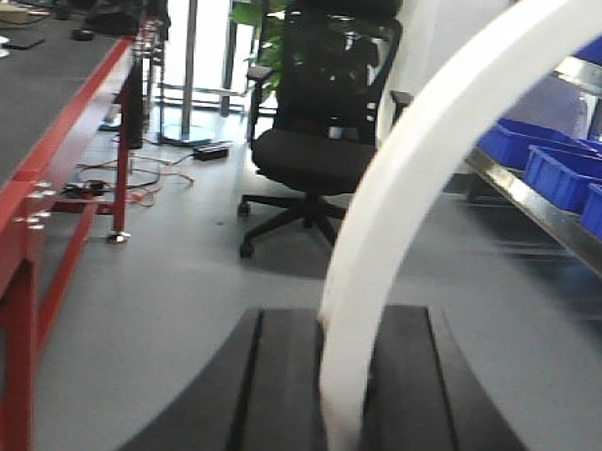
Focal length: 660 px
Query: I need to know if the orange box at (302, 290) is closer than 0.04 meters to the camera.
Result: I don't see the orange box anywhere in the frame.
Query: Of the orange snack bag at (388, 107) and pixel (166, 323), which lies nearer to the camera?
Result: This photo doesn't show any orange snack bag.
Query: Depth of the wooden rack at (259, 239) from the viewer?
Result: No wooden rack in view, so I can't say.
